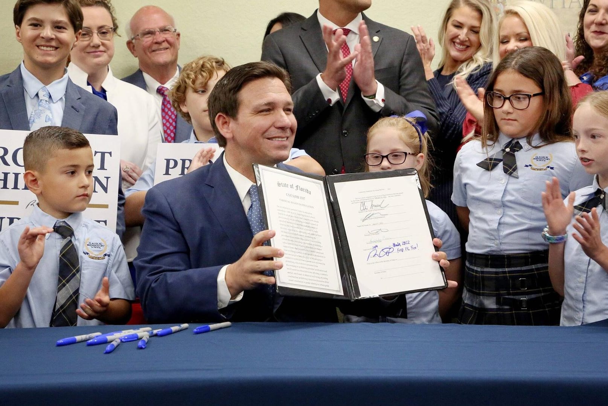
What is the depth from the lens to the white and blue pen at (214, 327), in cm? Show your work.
Opposite edges: (192, 331), (231, 323)
Real size across the view: about 10.9 cm
Size in the image = sqrt((231 - 192)^2 + (331 - 323)^2) = 40 px
Focal length: about 690 px
Depth = focal length * real size / size in the image = 690 * 10.9 / 40 = 188.0 cm
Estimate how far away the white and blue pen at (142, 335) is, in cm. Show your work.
Opposite edges: (119, 338), (159, 330)
Real size across the view: about 10.8 cm
Size in the image = sqrt((159 - 119)^2 + (338 - 330)^2) = 41 px
Depth = focal length * real size / size in the image = 690 * 10.8 / 41 = 181.8 cm
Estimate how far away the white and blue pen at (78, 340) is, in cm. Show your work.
Opposite edges: (55, 343), (101, 334)
Real size across the view: about 12.2 cm
Size in the image = sqrt((101 - 55)^2 + (343 - 334)^2) = 47 px
Depth = focal length * real size / size in the image = 690 * 12.2 / 47 = 179.1 cm
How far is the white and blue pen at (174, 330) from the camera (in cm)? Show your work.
Opposite edges: (156, 334), (189, 325)
Real size across the view: about 9.4 cm
Size in the image = sqrt((189 - 156)^2 + (334 - 325)^2) = 34 px
Depth = focal length * real size / size in the image = 690 * 9.4 / 34 = 190.8 cm
